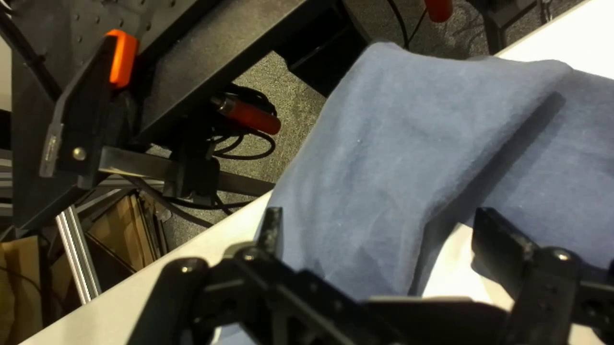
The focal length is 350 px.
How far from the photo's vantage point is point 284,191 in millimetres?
232

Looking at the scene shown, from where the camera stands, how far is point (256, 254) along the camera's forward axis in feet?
0.378

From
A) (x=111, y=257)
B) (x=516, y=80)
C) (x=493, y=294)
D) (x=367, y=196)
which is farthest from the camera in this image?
(x=111, y=257)

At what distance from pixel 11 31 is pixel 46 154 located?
0.071 meters

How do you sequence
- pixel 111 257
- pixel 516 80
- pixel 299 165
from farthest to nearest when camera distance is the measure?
pixel 111 257 → pixel 299 165 → pixel 516 80

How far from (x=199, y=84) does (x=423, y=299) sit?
185mm

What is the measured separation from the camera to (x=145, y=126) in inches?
9.65

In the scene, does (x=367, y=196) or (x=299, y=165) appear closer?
(x=367, y=196)

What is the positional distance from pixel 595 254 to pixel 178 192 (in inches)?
10.52

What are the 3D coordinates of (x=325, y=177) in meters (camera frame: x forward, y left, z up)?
(0.209, -0.010, -0.002)

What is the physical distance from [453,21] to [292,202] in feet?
3.038

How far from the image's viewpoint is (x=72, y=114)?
21.9cm

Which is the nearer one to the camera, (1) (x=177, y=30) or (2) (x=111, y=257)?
(1) (x=177, y=30)

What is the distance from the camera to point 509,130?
14.5 cm

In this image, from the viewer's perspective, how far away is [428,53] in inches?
37.82

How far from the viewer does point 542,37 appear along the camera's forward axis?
17.5 cm

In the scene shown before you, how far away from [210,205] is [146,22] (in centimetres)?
15.6

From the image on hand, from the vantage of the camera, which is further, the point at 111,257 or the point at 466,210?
the point at 111,257

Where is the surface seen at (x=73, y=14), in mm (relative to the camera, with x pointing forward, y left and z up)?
(306, 204, 138)

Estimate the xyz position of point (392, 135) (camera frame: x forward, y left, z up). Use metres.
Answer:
(0.188, -0.044, 0.020)

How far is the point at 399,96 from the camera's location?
0.599 ft

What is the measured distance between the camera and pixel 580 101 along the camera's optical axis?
0.528 ft

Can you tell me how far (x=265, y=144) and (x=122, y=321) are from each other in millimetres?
954
